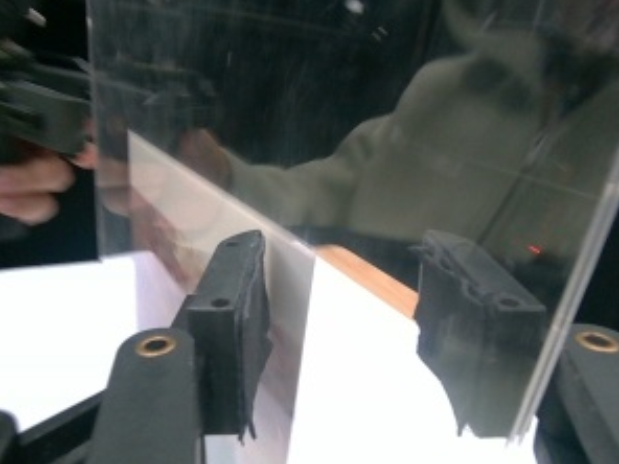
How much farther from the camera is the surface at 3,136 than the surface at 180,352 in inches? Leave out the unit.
7.3
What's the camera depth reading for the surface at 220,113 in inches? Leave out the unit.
5.4
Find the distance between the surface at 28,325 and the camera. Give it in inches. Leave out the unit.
17.2
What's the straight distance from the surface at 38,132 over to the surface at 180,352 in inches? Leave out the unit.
8.3
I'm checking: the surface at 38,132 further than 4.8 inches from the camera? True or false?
True
